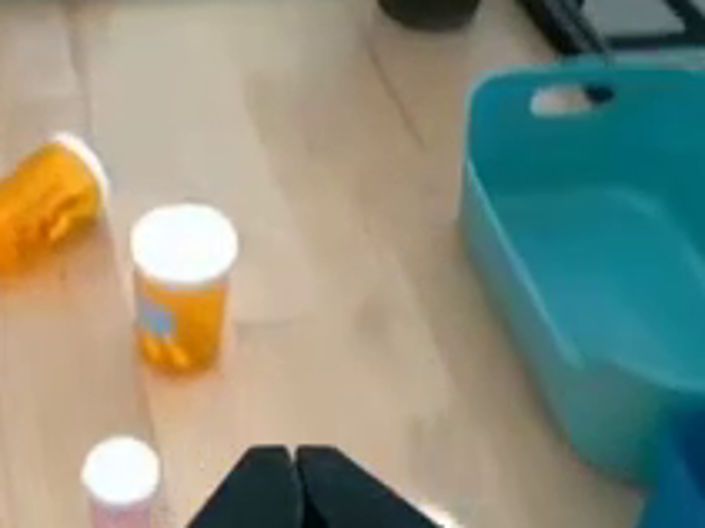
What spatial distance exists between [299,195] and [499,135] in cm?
10.6

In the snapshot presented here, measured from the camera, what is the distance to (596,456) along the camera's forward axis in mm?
469

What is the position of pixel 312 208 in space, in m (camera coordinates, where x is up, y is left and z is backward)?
(0.029, 0.023, -0.572)

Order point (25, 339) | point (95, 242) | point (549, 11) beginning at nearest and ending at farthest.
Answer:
1. point (25, 339)
2. point (95, 242)
3. point (549, 11)

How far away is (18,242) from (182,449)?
0.132 metres

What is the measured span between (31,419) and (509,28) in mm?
426

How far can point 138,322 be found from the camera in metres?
0.466

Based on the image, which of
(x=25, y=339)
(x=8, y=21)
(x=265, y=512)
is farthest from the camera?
(x=8, y=21)

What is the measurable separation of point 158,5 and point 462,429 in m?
0.360

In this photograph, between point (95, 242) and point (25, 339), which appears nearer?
point (25, 339)

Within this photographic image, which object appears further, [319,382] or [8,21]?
[8,21]

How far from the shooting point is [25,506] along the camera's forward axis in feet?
1.372

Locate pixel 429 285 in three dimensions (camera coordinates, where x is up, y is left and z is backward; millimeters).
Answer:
(-11, -35, -544)

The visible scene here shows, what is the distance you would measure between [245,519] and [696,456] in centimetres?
38.3

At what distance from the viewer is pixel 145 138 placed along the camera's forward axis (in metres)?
0.595

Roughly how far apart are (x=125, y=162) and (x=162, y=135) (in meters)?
0.031

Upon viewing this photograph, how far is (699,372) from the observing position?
52.7 centimetres

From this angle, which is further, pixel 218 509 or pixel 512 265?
pixel 512 265

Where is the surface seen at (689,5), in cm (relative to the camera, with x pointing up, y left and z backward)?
(56.6, -72.3, -252.9)

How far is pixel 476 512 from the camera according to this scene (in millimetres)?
454

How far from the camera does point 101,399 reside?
0.463 metres

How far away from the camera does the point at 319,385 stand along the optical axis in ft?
1.601

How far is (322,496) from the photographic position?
9.1 centimetres
